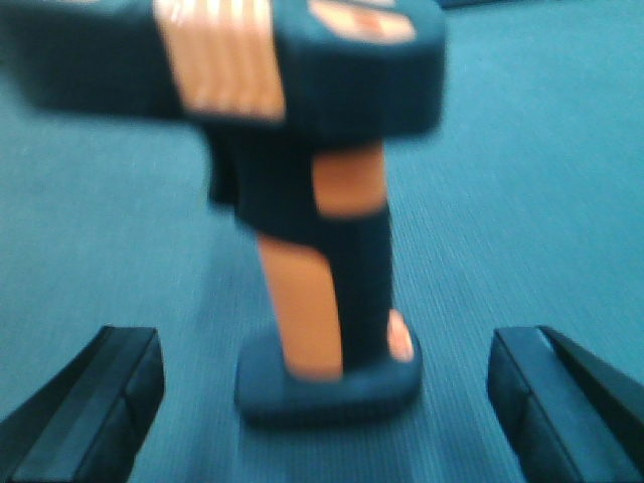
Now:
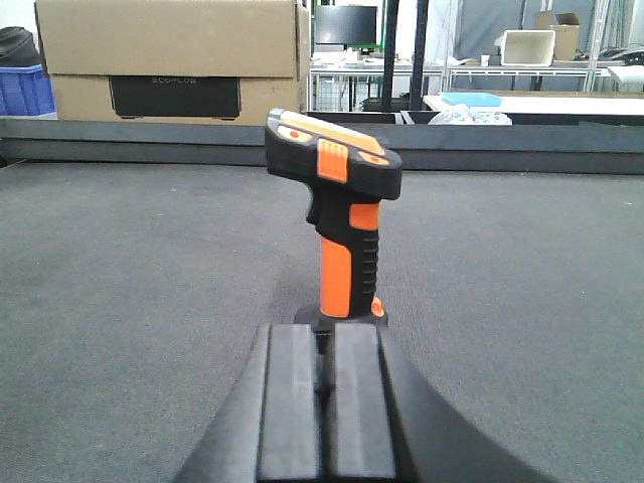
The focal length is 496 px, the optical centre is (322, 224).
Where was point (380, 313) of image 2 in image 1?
[407, 353]
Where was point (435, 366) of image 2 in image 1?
hidden
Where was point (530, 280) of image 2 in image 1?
[621, 193]
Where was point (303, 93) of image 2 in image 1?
out of view
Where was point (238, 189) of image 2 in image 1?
hidden
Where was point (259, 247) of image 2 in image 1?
[156, 190]
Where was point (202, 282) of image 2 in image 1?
[51, 289]
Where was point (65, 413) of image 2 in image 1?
out of view
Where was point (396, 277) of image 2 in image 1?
[399, 221]
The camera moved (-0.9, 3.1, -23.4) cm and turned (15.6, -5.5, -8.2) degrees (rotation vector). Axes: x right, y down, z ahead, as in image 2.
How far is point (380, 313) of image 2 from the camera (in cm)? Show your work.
Match in image 1: (407, 353)
Lens distortion: small
With the camera's turn undone = (407, 353) rotated by (-15.6, 5.5, 8.2) degrees = (438, 534)
Disparity in y = 534 - 313 = 221 px
Pixels from centre = 534 - 224 = 310 px
Depth = (focal length * move down - pixels from centre * move ahead) / disparity = (496 * 3.1 - 310 * (-23.4)) / 221 = (1537.6 - (-7254)) / 221 = 8791.6 / 221 = 39.8 cm
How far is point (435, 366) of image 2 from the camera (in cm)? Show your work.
Match in image 1: hidden, so can't triangulate
Depth: about 37.5 cm
